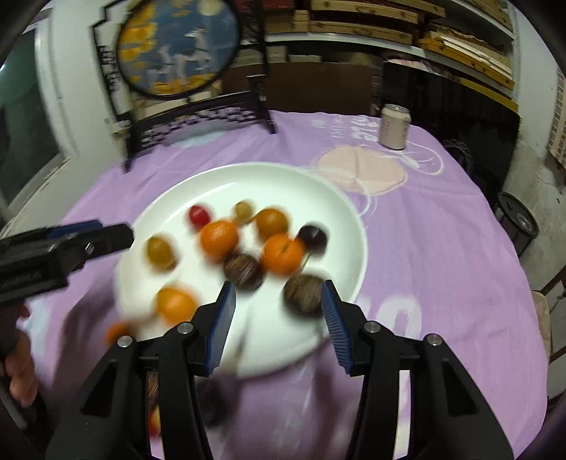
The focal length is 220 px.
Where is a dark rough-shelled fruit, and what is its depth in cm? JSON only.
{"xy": [304, 293], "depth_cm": 15.5}
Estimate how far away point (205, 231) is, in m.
0.195
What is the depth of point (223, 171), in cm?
28.7
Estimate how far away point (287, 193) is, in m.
0.274
